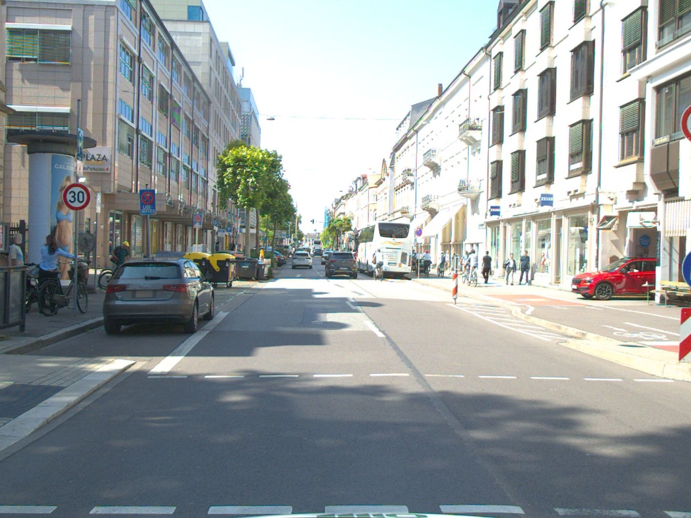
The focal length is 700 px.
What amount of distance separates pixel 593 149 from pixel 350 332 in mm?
20114

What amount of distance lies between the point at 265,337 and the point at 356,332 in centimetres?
201

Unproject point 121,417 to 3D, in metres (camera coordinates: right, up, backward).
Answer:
(-2.13, -1.43, -6.60)

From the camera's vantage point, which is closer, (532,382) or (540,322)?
(532,382)

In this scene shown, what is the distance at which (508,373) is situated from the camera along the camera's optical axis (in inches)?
370

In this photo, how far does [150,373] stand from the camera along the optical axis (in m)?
9.11

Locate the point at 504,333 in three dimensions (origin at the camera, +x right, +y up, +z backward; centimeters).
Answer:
(336, -149, -1481)

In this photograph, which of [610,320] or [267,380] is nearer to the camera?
[267,380]

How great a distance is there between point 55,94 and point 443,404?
123ft

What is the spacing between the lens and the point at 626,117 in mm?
27327

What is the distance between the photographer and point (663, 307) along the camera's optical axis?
22.6 metres

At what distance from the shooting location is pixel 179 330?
1365 centimetres

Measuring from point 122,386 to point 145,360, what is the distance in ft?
6.48

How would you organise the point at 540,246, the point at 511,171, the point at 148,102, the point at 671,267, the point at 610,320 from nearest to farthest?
the point at 610,320 → the point at 671,267 → the point at 540,246 → the point at 511,171 → the point at 148,102

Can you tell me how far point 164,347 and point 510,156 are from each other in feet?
111

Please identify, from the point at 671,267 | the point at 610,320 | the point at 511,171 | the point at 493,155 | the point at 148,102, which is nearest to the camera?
the point at 610,320

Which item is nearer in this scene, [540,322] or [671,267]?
[540,322]

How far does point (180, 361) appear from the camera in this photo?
10138 millimetres

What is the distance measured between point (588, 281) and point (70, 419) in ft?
75.3

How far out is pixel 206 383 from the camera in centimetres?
848

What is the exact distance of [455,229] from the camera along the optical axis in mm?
57023

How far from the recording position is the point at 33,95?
38880 mm

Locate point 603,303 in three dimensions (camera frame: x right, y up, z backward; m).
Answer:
(8.97, -1.48, -24.37)
